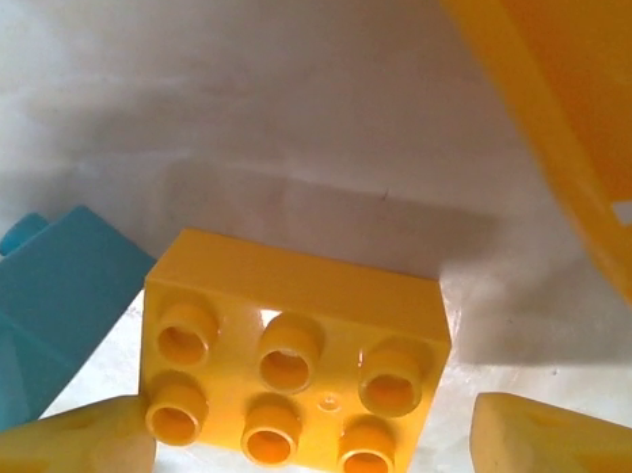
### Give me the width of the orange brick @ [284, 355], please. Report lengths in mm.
around 47 mm

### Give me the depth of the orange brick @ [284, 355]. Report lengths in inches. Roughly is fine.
around 3 in

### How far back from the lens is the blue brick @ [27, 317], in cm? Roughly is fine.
around 7 cm

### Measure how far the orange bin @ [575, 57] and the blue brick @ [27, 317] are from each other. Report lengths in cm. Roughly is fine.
around 7 cm

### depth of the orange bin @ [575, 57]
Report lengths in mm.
around 51 mm

